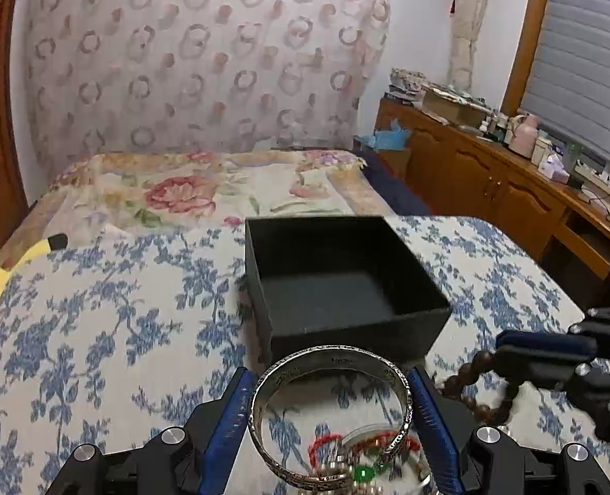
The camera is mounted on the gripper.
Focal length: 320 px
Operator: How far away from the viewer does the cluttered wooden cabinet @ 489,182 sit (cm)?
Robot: 136.5 cm.
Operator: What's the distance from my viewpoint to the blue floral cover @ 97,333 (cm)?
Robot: 21.5 cm.
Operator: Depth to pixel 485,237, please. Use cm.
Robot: 42.9 cm.
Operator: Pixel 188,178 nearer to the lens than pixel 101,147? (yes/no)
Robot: Yes.
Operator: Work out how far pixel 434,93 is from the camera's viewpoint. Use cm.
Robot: 164.6 cm.
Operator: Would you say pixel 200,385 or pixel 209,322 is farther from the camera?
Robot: Pixel 209,322.
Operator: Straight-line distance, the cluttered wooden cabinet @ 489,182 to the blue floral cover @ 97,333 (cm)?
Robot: 161.3 cm.
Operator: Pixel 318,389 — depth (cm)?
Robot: 20.4 cm.
